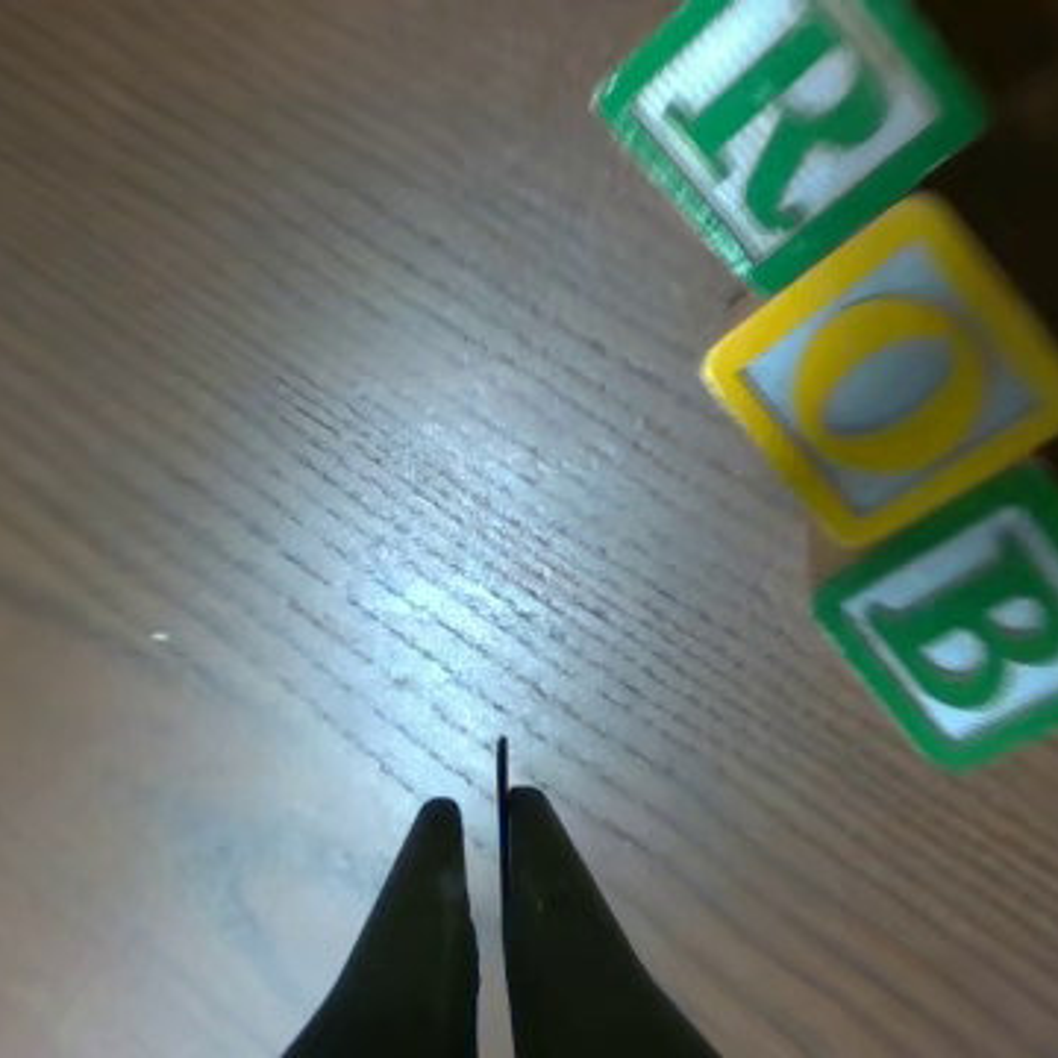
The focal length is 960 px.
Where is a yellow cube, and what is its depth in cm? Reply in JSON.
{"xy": [891, 377], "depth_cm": 10.2}
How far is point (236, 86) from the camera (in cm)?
14.5
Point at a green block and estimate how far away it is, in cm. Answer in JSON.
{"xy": [988, 621], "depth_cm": 10.8}
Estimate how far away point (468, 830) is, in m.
0.18
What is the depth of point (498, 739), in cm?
17.1
